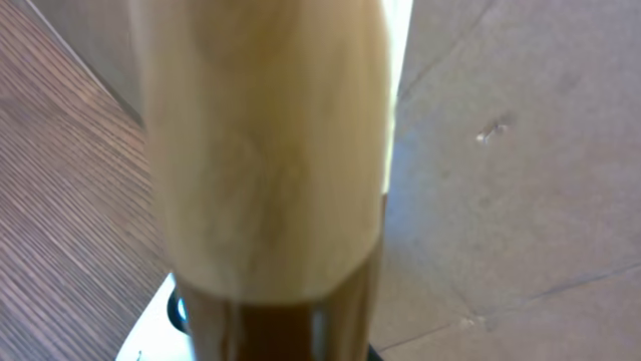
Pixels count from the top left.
Prompt: Pick the nearer of point (537, 86) and point (565, 307).
A: point (537, 86) B: point (565, 307)
Response: A: point (537, 86)

Prompt: Out of point (450, 214) and point (42, 26), which one is the farther away?
A: point (42, 26) B: point (450, 214)
Response: A: point (42, 26)

Prompt: Is it point (66, 77) or point (563, 251) that's closer to the camera?
A: point (66, 77) B: point (563, 251)
Response: B: point (563, 251)

